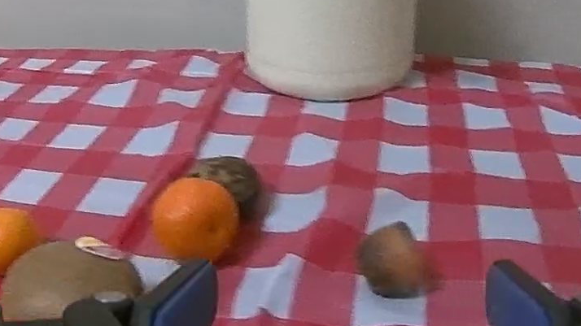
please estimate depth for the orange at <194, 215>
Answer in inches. 10 inches
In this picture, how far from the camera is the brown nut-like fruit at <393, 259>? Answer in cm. 24 centimetres
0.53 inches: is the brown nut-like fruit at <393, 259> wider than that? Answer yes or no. yes
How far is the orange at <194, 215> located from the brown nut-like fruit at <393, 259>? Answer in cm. 9 centimetres
